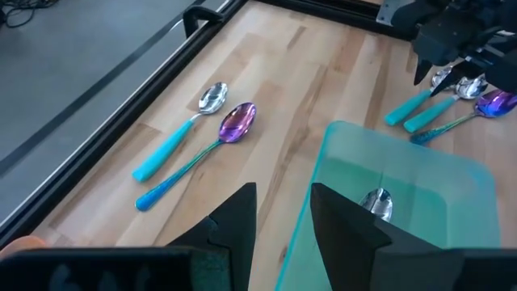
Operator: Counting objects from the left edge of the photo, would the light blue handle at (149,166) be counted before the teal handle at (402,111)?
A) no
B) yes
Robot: B) yes
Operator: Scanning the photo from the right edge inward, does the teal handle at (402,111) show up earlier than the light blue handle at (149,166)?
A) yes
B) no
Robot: A) yes
